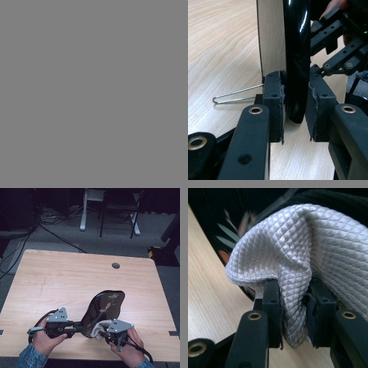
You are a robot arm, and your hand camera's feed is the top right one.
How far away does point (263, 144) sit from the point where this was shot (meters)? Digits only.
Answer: 0.057
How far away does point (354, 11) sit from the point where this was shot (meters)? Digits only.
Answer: 0.160
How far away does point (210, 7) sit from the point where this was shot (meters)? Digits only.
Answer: 0.404
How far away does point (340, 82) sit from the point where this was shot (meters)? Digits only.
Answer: 0.310
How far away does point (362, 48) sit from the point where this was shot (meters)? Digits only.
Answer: 0.160
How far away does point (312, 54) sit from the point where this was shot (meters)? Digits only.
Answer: 0.204
